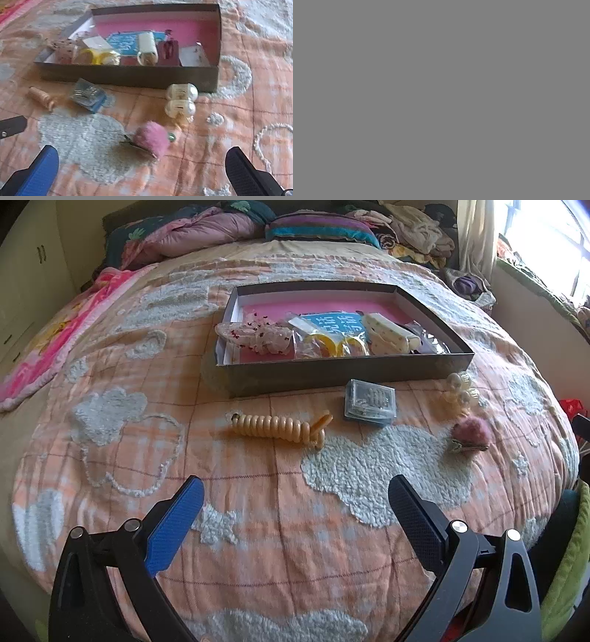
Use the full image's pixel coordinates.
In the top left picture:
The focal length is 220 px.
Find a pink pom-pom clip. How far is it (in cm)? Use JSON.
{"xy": [151, 139], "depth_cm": 21.3}
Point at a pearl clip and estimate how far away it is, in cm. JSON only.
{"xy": [180, 102], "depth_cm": 24.3}
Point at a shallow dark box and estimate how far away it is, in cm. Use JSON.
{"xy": [129, 73], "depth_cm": 29.4}
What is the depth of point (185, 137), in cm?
23.8
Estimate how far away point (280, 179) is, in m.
0.17
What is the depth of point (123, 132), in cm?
26.1
